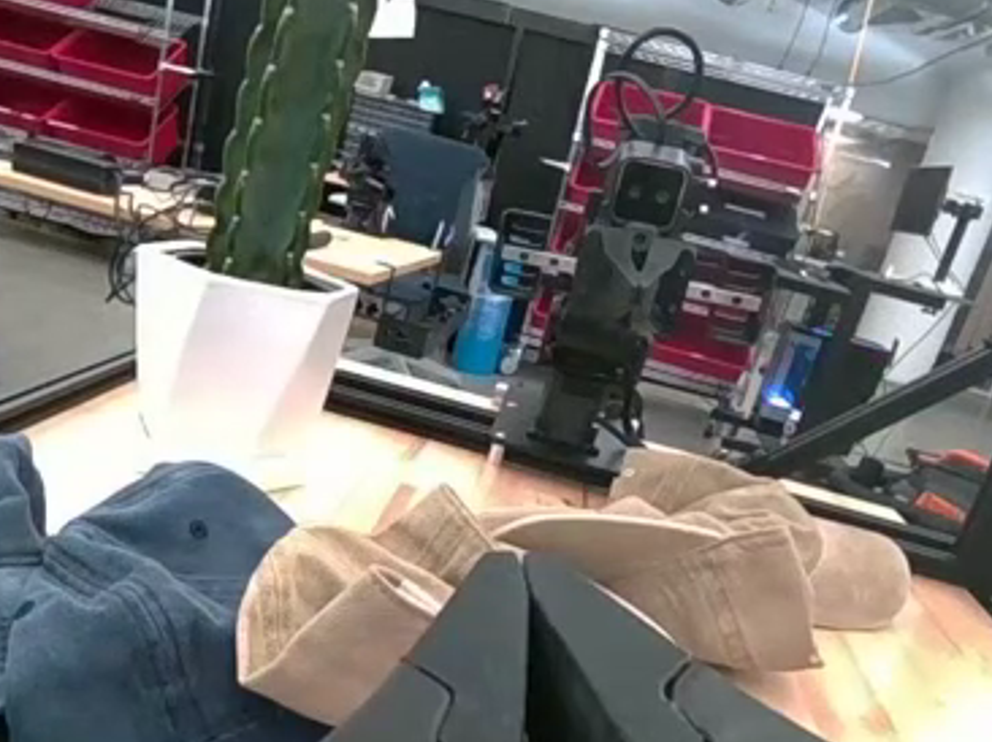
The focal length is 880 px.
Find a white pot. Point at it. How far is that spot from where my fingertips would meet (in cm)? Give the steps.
Where the fingertips would meet: pixel (525, 599), depth ≈ 11.0 cm
White pot: pixel (239, 339), depth ≈ 53.9 cm
Forward = object depth − fingertip depth = 53.9 − 11.0 = 42.9 cm
Right of the fingertips ≈ -13.5 cm
Down from the fingertips ≈ -8.5 cm
Straight-line distance = √(forward² + right² + down²) = √(42.9² + (-13.5)² + (-8.5)²) = 45.8 cm
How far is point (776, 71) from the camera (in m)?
4.622
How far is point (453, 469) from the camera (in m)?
0.720
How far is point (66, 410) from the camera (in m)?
0.643
